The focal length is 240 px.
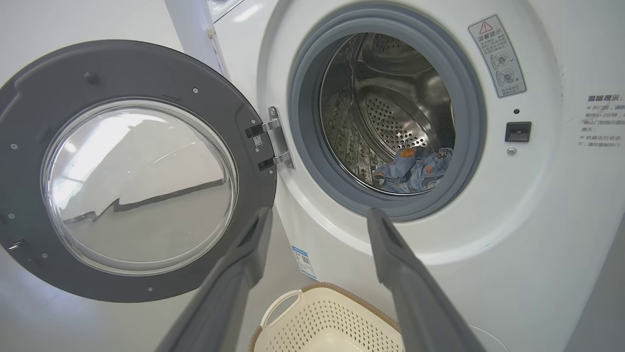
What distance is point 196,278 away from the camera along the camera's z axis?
450mm

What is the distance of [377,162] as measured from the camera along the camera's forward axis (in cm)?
58.7

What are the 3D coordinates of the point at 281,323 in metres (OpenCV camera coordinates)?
(-0.062, 0.301, 0.476)

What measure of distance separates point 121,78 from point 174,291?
373 mm

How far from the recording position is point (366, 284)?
0.499m

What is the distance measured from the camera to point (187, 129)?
38.3 centimetres

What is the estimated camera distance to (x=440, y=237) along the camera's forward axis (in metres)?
0.354

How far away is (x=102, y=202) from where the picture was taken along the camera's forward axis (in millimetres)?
350

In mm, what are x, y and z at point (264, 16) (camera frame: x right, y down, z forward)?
(-74, -243, 358)

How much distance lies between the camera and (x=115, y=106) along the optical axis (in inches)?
13.09

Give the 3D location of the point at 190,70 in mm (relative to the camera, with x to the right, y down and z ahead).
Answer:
(-192, -165, 367)

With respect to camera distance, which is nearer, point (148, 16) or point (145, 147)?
point (145, 147)

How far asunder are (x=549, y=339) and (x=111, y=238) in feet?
2.097

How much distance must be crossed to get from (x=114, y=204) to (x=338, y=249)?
41.1 centimetres

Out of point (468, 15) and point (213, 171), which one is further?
point (213, 171)

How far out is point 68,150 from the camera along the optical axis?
1.040 ft

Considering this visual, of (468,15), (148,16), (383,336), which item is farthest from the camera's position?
(148,16)

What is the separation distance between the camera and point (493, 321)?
330mm

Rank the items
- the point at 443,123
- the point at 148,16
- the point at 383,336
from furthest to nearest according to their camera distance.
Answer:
the point at 148,16, the point at 443,123, the point at 383,336

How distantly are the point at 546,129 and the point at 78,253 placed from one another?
2.015 ft

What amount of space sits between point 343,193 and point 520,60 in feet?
1.049

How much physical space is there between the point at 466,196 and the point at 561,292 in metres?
0.143

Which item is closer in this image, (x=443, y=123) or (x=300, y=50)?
(x=300, y=50)
